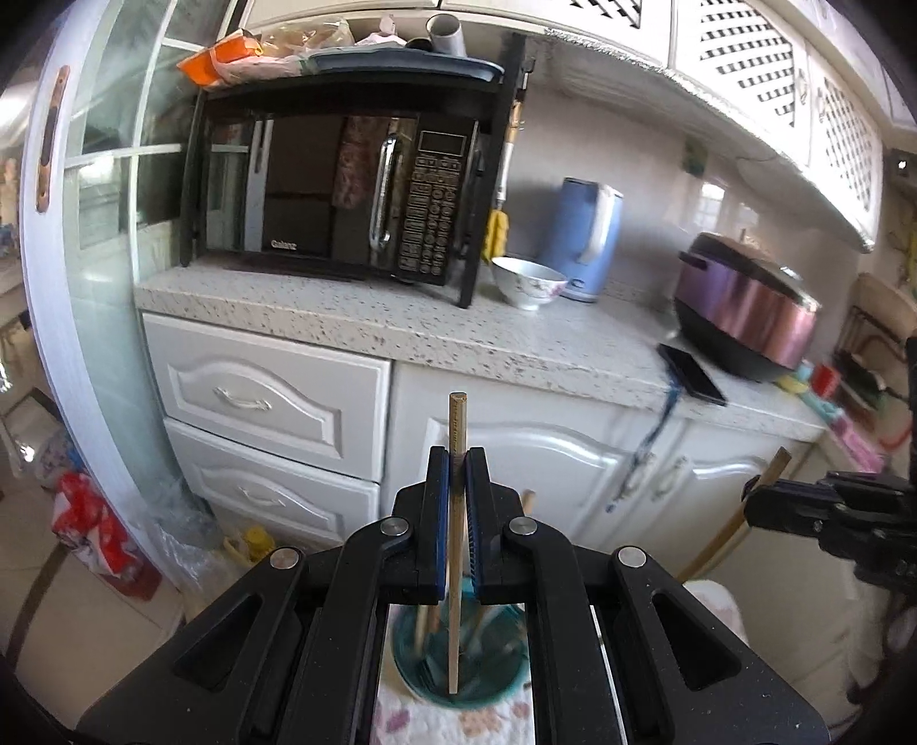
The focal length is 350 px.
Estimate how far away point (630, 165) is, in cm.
67.3
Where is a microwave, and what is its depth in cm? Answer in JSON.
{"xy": [339, 189], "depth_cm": 42.4}
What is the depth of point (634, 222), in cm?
74.0
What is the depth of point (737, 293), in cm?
47.7
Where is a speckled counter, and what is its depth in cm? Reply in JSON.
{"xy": [402, 327], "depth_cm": 40.8}
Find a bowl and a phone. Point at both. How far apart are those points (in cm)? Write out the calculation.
Bowl: at (528, 281), depth ≈ 49.9 cm
Phone: at (691, 376), depth ≈ 44.0 cm
Gap in the image plane ≈ 28.1 cm
Depth gap = 49.9 - 44.0 = 5.9 cm
Distance = sqrt(gap in the image plane^2 + depth gap^2) = sqrt(28.1^2 + 5.9^2) = 28.7 cm
